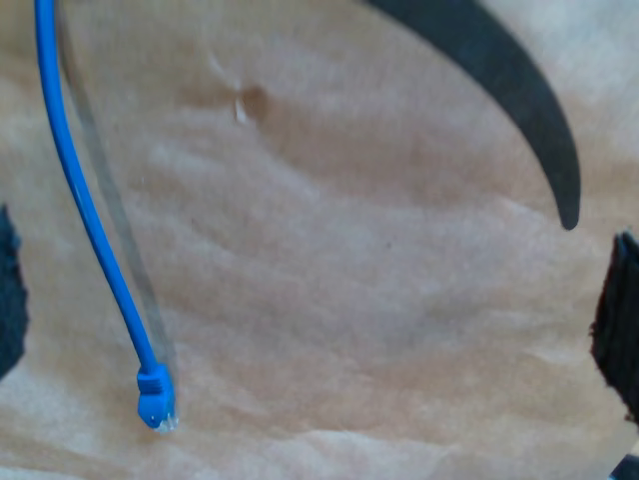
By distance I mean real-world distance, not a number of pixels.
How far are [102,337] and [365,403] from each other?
13.2 cm

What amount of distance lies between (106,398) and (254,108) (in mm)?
149

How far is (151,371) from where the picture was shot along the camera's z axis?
10.48 inches

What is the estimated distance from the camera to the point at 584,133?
0.898 feet

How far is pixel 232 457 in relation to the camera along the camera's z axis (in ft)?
0.995

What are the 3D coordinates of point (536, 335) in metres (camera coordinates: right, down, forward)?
(0.107, 0.050, 0.313)

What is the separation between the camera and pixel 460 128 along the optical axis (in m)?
0.264

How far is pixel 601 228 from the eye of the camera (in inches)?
11.59

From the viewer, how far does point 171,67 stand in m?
0.237

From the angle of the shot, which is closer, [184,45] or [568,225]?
[184,45]

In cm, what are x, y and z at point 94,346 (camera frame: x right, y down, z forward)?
(-10.5, 4.9, 27.6)

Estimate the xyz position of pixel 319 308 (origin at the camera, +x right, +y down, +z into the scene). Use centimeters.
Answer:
(-0.3, 3.3, 28.7)

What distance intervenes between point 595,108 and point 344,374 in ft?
0.554

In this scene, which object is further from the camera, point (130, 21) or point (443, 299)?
point (443, 299)

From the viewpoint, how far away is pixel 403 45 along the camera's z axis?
0.247m

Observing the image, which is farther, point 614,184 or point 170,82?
point 614,184

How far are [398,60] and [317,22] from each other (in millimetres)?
37

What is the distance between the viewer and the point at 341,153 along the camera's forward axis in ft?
0.855

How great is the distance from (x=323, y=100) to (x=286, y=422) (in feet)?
0.525

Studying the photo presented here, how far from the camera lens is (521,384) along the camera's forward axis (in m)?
0.324

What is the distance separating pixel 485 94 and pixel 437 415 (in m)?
0.168
